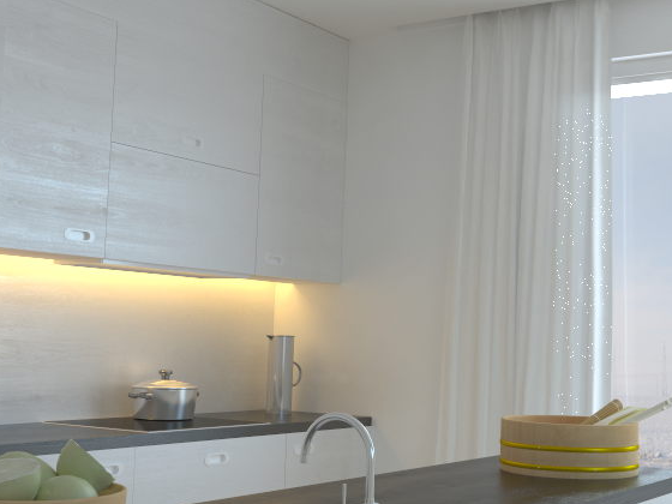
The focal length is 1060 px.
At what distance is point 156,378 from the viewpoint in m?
4.55

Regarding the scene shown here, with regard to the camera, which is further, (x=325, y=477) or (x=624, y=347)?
(x=325, y=477)

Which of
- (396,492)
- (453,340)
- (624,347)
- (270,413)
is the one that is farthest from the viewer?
(270,413)

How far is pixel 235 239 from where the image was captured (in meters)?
4.38

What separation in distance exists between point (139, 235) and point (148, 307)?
0.63 meters

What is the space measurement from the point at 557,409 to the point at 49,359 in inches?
77.1

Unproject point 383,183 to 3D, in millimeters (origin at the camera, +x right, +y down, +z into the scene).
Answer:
(218, -315, 4856)

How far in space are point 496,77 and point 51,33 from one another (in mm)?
1828

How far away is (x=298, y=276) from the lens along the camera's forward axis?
4.70 metres

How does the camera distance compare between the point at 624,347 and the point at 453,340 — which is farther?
the point at 453,340

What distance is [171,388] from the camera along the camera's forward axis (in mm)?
4235

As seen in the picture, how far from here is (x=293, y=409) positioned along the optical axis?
505 centimetres

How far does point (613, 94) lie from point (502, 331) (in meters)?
1.09

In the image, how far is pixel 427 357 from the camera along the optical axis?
4.63 metres

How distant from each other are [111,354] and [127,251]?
62cm

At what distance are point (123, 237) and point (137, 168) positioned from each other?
26 centimetres

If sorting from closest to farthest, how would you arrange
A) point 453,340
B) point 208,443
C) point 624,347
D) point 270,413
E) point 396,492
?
point 396,492 < point 208,443 < point 624,347 < point 453,340 < point 270,413

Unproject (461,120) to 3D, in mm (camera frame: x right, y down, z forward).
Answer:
(541, -567, 4554)

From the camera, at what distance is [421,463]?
15.1 ft

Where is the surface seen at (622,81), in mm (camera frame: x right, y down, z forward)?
(1176, -704, 4286)

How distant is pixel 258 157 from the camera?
4.50 meters

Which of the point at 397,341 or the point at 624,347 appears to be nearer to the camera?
the point at 624,347

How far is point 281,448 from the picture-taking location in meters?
4.27
